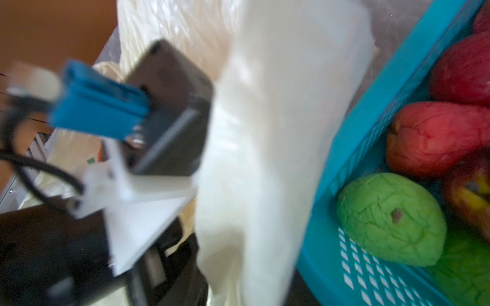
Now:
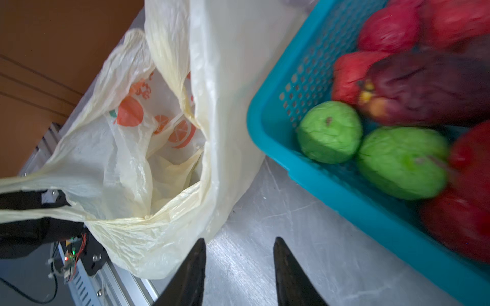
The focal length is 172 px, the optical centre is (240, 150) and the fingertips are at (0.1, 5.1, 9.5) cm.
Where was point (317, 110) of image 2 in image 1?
[376, 190]
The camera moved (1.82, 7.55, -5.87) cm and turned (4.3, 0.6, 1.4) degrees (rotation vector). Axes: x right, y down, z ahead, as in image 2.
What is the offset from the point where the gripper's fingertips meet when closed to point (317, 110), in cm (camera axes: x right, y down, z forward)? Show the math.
Match in image 1: (376, 190)
Lens distortion: small
With the camera's turn undone = (376, 190) rotated by (-4.3, -0.6, -1.4) degrees = (377, 200)
Disparity in y = 200 - 110 = 90 px
Pixels from centre = 200 - 150 = 50 px
Depth = (focal length * move down - pixels from centre * move ahead) / disparity = (172 * 7.55 - 50 * (-5.87)) / 90 = (1298.6 - (-293.5)) / 90 = 1592.1 / 90 = 17.7 cm
Right of the camera: about 8.0 cm
Down from the camera: about -3.9 cm
From the fingertips = (right, down, depth) - fingertips = (8.0, -3.9, 17.7) - (0.1, 5.1, 9.5) = (7.9, -9.0, 8.2) cm
If I closed now, would that point be between the fingertips? no
